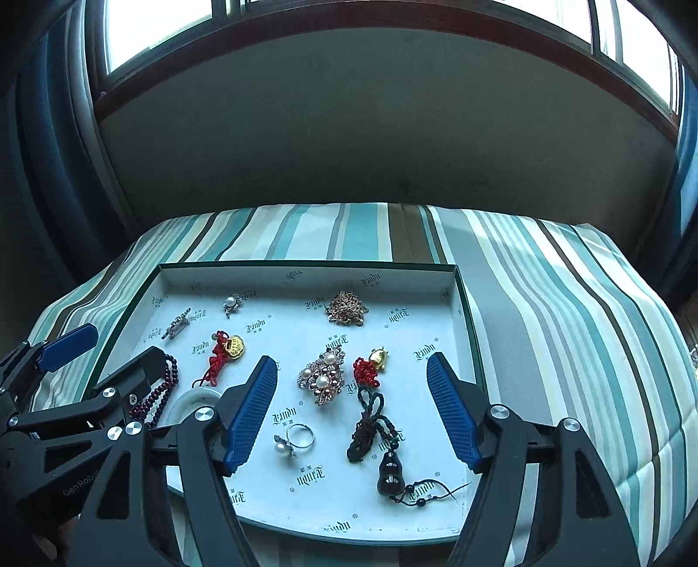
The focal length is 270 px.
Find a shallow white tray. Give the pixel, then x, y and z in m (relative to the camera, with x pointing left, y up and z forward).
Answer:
(305, 272), at (0.044, 0.019, 0.251)

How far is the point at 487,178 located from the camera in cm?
58.4

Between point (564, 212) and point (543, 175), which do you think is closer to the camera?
point (543, 175)

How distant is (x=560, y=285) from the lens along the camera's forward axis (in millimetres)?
267

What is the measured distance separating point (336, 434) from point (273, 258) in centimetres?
21.7

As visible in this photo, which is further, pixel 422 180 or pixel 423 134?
pixel 422 180

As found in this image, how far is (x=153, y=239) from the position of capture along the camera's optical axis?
417 millimetres

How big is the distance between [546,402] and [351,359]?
0.173 metres

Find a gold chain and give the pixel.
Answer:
[346,309]

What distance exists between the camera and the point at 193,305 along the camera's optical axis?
262 millimetres

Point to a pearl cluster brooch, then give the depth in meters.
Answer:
(321,378), 0.178 meters

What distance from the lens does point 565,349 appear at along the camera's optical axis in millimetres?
194

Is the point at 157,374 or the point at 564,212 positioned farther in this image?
the point at 564,212

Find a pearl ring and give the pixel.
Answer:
[294, 441]

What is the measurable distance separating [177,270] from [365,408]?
256 mm

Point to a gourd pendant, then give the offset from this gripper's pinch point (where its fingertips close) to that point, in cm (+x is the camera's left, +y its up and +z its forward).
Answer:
(390, 475), offset (-2.3, -7.6, 0.6)

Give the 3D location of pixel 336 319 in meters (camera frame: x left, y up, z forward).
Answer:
(0.013, -0.024, 0.236)

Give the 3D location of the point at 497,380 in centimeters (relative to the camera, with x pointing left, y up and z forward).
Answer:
(-12.0, -7.2, 18.7)

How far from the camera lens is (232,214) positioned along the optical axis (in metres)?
0.430

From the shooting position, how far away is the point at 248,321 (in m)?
0.244

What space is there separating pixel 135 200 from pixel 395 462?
101.1 cm

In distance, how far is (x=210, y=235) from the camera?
39.7 cm
